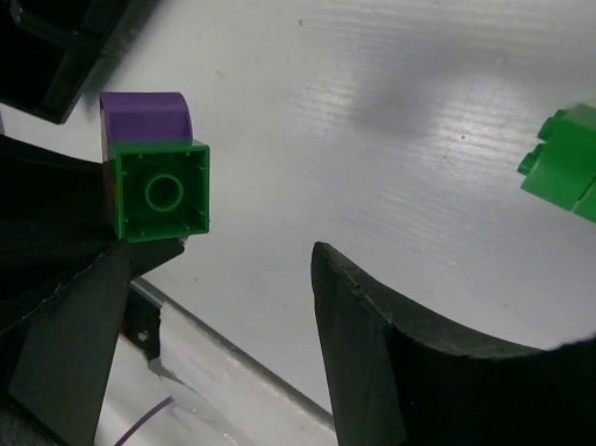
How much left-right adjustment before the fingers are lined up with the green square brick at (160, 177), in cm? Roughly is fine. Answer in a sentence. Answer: The horizontal offset in the image from the tool tip to the green square brick at (160, 177) is 2 cm left.
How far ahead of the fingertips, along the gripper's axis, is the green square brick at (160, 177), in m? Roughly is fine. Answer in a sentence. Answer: The gripper's remaining advance to be level with the green square brick at (160, 177) is 0.02 m.
